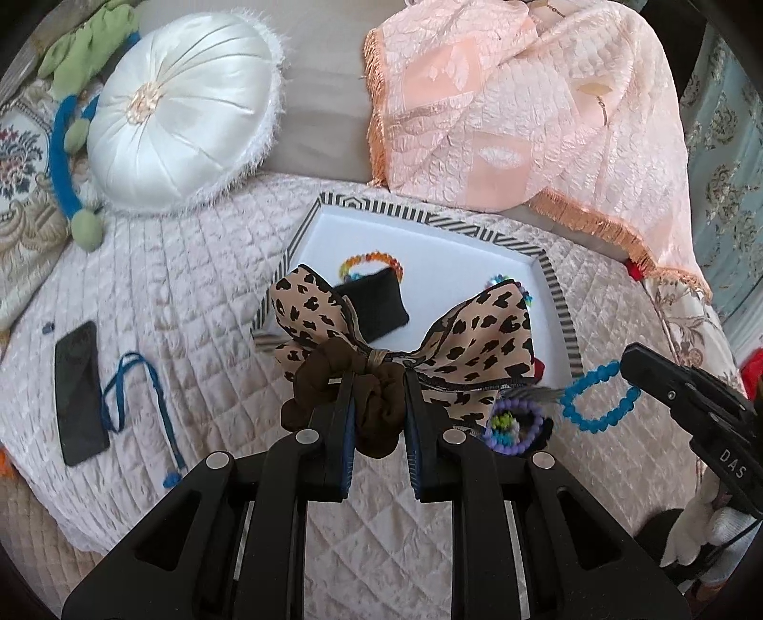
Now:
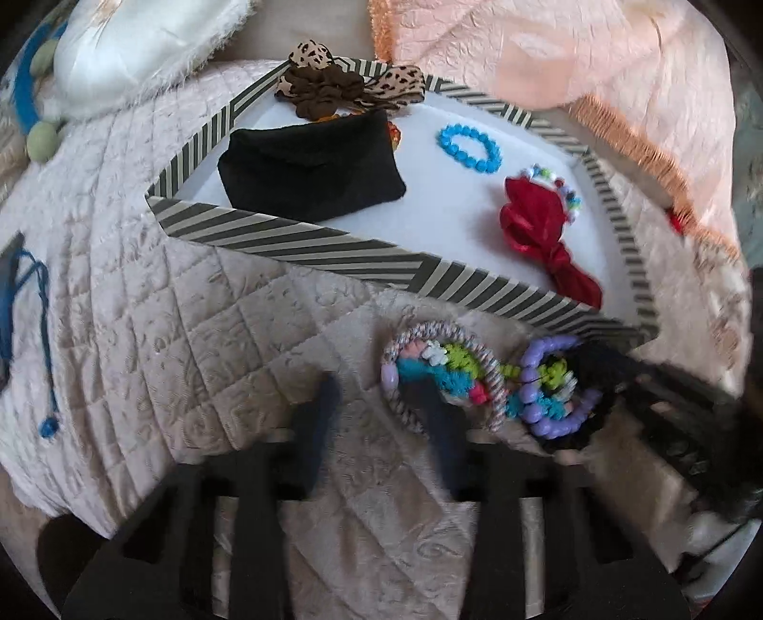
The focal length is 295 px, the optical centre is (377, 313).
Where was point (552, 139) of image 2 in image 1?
[513, 247]
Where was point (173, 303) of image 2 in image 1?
[275, 397]
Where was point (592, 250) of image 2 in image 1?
[542, 333]
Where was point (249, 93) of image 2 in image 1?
[296, 240]
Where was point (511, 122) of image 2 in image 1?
[482, 239]
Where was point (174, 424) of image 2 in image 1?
hidden
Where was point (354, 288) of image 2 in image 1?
hidden
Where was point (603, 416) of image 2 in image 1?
[544, 441]
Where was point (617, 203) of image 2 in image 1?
[560, 292]
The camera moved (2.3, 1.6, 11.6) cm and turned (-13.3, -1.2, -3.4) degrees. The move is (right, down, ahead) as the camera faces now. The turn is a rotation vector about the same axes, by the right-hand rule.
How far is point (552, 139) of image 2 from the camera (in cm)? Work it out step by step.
In image 1: (513, 247)
Lens distortion: too large to triangulate
Estimated depth ≈ 23.5 cm
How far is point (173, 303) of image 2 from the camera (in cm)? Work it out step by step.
In image 1: (275, 397)
Lens distortion: too large to triangulate
Estimated depth ≈ 12.7 cm
